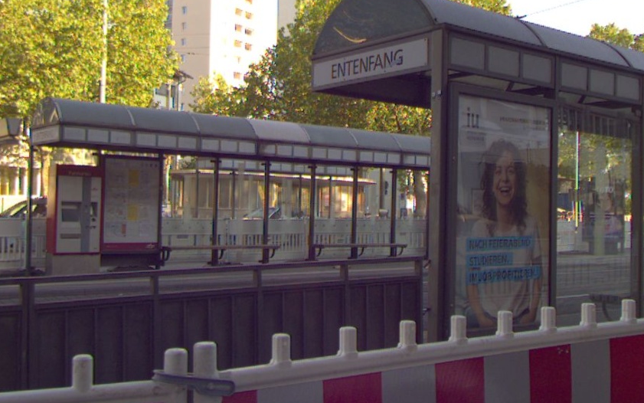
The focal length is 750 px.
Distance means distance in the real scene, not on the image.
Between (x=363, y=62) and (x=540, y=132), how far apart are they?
5.19 ft

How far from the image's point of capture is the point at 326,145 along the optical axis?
1593 cm

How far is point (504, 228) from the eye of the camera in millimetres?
6095

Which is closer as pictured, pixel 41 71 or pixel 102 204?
pixel 102 204

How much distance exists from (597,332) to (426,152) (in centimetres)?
362

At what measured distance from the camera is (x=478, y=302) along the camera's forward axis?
5.95m

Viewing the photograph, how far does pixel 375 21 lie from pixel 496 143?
1367 millimetres

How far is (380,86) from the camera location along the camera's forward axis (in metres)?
7.48

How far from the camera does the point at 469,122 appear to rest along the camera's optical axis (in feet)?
19.1

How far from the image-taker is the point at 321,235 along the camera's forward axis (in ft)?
60.0

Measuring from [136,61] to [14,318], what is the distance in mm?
30783

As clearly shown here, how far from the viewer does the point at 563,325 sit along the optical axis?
28.2 ft

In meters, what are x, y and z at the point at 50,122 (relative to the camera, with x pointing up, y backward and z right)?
(1.27, -12.48, -4.56)

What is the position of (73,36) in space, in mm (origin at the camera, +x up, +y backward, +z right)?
(6790, -31721, -10599)

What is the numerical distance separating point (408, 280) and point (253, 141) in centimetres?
956

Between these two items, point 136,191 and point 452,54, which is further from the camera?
point 136,191

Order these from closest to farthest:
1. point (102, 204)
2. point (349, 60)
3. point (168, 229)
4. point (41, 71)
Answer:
1. point (349, 60)
2. point (102, 204)
3. point (168, 229)
4. point (41, 71)

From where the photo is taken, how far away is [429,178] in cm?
567

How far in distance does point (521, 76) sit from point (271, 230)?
11.7 meters

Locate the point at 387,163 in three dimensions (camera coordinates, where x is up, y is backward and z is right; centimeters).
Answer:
(93, -1935, 169)

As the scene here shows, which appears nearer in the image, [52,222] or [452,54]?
[452,54]

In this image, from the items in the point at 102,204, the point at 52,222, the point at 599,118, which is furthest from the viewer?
the point at 102,204

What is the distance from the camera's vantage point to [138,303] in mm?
10698
